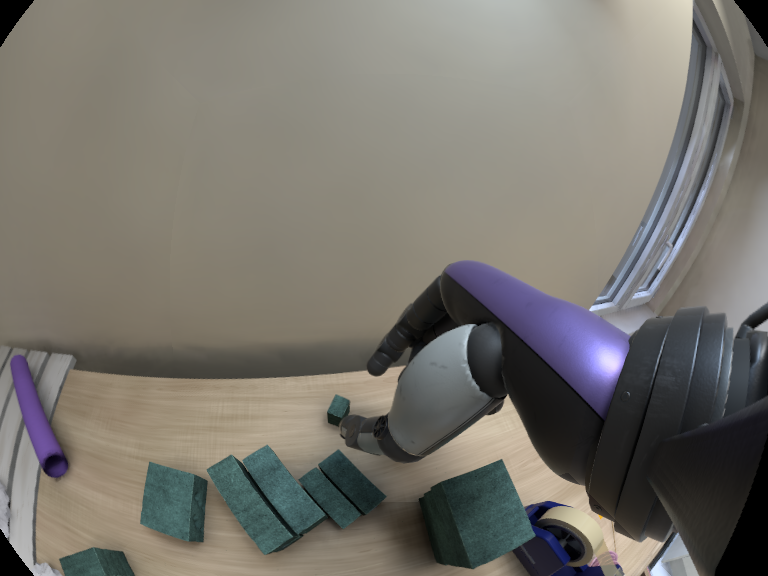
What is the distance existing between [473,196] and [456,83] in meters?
0.16

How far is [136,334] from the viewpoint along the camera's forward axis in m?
0.36

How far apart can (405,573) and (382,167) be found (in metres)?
0.52

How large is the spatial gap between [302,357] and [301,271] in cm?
20.5

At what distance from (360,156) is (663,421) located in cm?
32.7

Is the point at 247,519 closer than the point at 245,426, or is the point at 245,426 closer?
the point at 247,519

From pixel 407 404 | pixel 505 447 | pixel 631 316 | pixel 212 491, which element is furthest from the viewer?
pixel 631 316

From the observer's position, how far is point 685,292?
3.133 ft

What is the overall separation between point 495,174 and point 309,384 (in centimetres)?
43.5

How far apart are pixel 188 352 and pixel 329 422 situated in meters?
0.31

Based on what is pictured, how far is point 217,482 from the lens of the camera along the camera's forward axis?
0.684ft

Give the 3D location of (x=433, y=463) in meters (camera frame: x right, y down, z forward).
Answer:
(0.074, 0.262, 0.346)

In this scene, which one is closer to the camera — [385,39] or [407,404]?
[407,404]

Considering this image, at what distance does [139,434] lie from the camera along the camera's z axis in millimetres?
273

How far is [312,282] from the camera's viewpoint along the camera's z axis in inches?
15.33

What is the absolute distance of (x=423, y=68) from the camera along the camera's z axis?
23.0 cm

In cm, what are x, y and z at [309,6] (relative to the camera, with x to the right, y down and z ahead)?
(-7.4, -27.9, 16.0)

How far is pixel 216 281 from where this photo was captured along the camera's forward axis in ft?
1.13

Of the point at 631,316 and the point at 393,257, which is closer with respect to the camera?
the point at 393,257

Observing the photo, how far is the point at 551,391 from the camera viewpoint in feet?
0.25

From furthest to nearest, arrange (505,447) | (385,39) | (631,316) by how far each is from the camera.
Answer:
(631,316)
(505,447)
(385,39)

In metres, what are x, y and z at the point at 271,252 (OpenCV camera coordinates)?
(-0.150, -0.047, 0.341)

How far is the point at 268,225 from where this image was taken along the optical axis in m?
0.32
